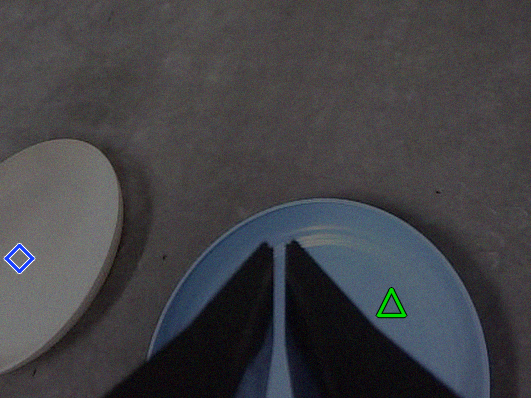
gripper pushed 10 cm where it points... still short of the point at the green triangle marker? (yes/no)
yes
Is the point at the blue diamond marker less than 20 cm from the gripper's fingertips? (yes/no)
no
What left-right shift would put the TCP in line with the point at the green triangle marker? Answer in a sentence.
For the fingers to line up with the point at the green triangle marker, the hand should shift 6.6 cm right.
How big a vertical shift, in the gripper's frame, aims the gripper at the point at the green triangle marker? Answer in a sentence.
In gripper coordinates, the vertical delta from the gripper's pointing axis to the point at the green triangle marker is 14.1 cm down.
